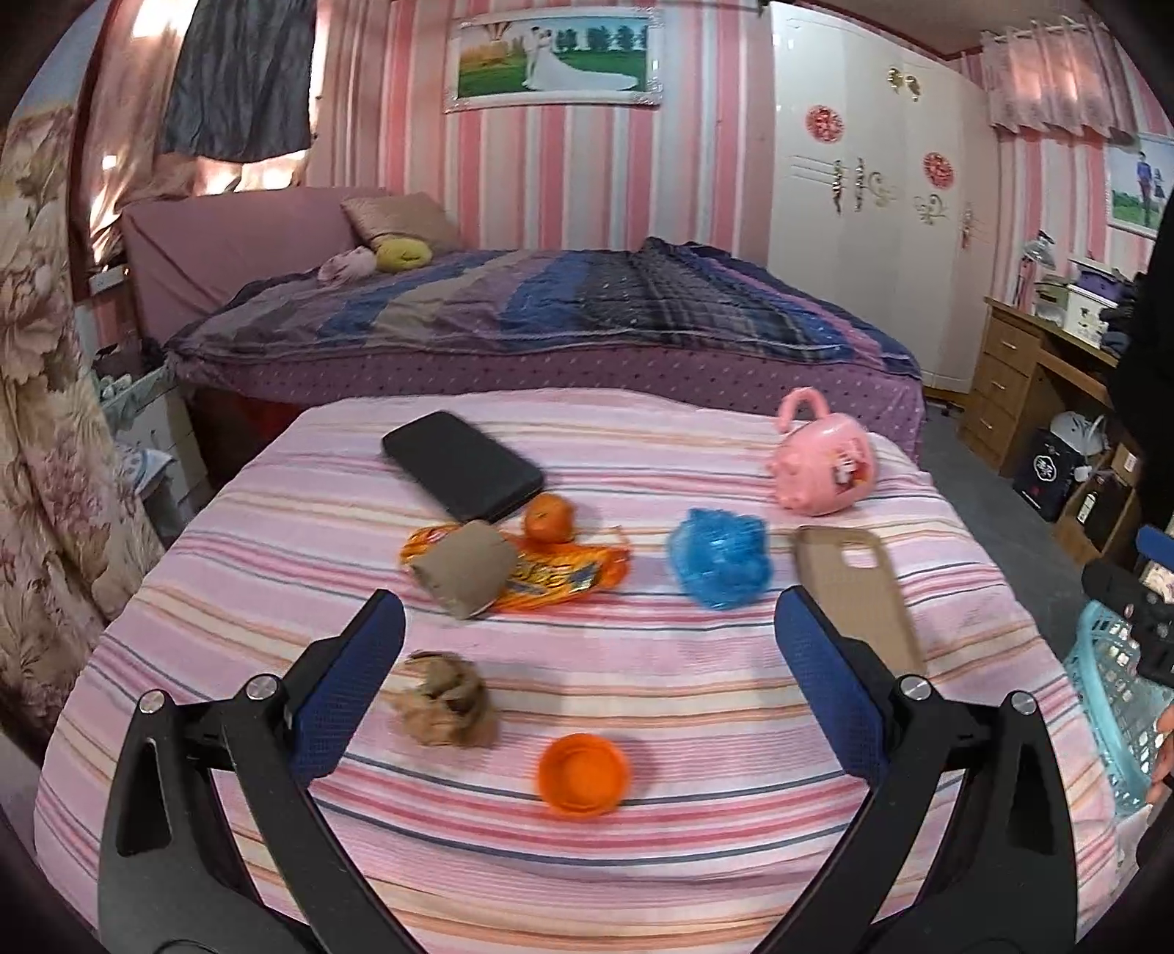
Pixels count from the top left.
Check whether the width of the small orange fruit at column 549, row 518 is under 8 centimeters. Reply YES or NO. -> YES
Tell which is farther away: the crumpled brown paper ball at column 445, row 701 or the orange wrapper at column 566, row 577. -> the orange wrapper
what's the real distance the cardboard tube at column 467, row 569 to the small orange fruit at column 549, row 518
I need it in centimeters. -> approx. 7 centimeters
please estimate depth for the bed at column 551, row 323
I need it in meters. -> approx. 0.89 meters
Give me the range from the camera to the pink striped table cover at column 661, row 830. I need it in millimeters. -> approx. 145 millimeters
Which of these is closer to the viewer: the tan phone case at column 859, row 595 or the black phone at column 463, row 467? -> the tan phone case
